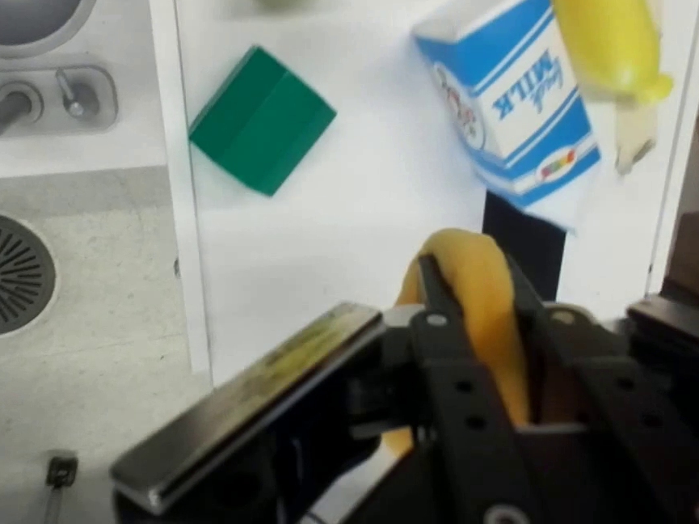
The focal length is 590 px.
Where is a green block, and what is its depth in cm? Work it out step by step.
Position in the image: (263, 122)
Edges: (222, 170), (297, 77)
Span in pixels = √((297 - 222)² + (170 - 77)²) = 119 px
Real span ≈ 4.0 cm
Distance = focal length · real span / span in pixels = 590 · 4.0 / 119 = 19.8 cm
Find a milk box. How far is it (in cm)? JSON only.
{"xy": [521, 99], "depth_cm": 22.1}
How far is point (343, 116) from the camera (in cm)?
24.7
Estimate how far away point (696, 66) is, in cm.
29.4
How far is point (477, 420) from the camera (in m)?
0.091
